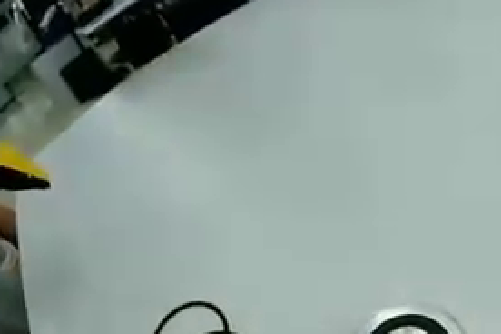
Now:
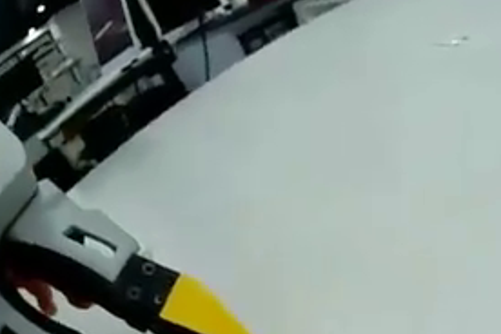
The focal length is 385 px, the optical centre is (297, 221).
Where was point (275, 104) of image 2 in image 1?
[357, 21]
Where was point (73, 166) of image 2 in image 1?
[107, 67]
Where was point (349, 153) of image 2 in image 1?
[454, 86]
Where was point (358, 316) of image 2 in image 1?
[482, 266]
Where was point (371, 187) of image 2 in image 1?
[483, 127]
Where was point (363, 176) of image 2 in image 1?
[474, 114]
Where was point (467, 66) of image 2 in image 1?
out of view
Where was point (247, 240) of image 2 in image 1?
[345, 162]
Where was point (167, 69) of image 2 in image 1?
out of view
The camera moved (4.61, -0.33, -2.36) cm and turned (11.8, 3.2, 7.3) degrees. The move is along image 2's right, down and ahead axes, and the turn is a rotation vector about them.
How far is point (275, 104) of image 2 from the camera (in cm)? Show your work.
In image 1: (357, 21)
Lens distortion: too large to triangulate
Depth ≈ 42.9 cm
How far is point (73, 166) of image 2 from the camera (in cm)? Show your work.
In image 1: (107, 67)
Lens distortion: too large to triangulate
Depth ≈ 319.1 cm
